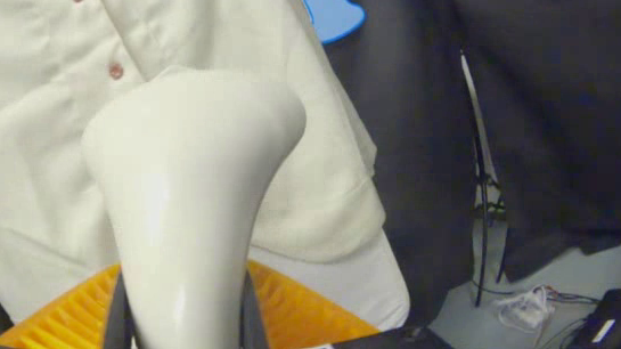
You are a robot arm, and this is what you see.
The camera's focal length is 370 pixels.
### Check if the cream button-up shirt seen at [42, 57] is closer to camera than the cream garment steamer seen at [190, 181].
no

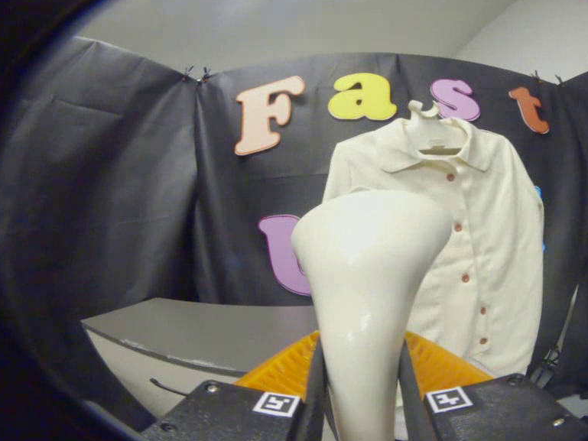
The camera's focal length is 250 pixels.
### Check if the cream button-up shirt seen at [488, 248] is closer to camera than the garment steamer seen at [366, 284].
no

